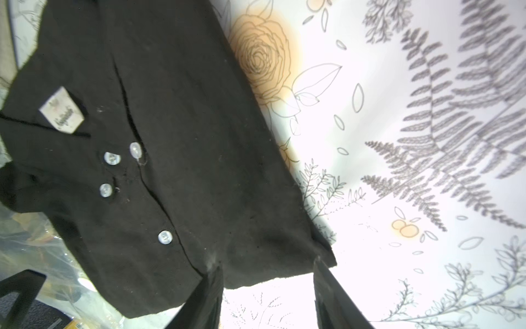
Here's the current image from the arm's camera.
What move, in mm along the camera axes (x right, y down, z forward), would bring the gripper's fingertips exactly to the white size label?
(-156, -89, 45)
